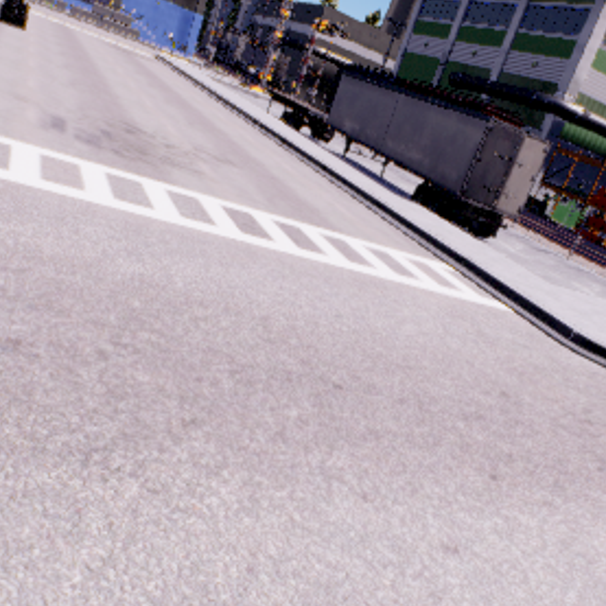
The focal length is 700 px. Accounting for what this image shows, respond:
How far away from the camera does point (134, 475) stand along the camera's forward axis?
15.2 ft

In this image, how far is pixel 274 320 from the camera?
8.54m

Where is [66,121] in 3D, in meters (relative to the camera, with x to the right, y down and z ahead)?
(-5.14, -3.94, 16.68)

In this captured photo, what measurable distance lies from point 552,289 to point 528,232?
14146mm

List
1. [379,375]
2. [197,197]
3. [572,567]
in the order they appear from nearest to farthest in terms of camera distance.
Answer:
[572,567]
[379,375]
[197,197]

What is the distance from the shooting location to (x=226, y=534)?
434cm

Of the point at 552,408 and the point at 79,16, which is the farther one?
the point at 79,16

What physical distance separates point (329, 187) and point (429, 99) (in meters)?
7.79

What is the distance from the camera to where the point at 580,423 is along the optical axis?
8.73 metres

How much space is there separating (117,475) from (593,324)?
1231 cm

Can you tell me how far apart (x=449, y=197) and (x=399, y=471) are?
20202 mm

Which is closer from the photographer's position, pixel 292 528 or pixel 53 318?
pixel 292 528

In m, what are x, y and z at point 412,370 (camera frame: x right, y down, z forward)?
(1.37, 0.85, 8.47)

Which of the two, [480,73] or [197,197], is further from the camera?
[480,73]

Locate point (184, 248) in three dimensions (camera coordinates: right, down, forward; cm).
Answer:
(-161, -72, 1020)

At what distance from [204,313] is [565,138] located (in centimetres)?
4259

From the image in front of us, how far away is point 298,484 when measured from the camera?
5160 mm

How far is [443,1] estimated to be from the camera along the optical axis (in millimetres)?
60517

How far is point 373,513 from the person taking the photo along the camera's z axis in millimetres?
5099

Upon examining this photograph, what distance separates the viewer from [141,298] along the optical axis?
7760 mm

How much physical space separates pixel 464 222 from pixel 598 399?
58.2ft

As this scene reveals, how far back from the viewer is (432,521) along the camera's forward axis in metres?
5.24

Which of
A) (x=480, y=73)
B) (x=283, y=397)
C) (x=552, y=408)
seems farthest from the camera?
(x=480, y=73)
